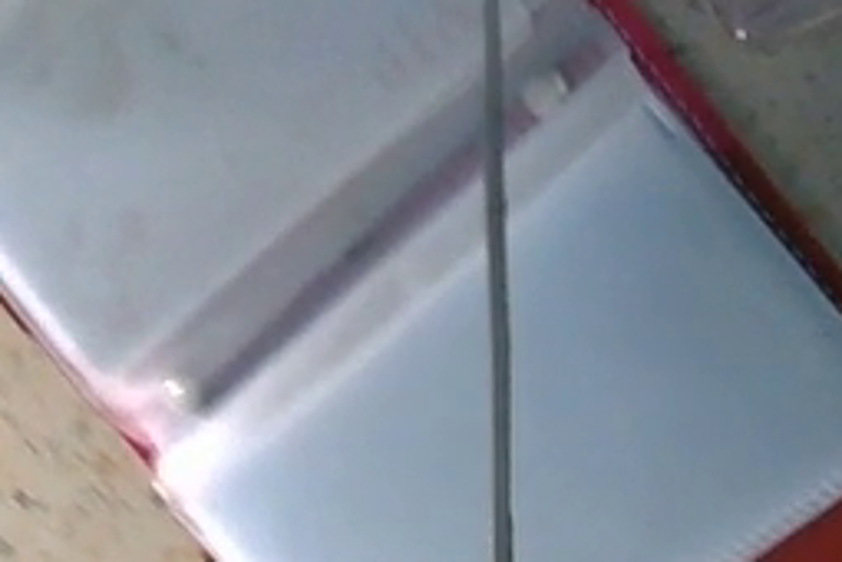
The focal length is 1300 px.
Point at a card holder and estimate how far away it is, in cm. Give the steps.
Location: (170, 54)
Endpoints: (128, 435), (643, 21)
Size in the image = √((643 - 128)² + (435 - 21)²) = 661 px
Real size ≈ 9.8 cm
Depth = focal length · real size / size in the image = 1300 · 9.8 / 661 = 19.3 cm
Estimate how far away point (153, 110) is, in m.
0.18
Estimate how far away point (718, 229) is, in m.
0.16
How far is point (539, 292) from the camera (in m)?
0.17
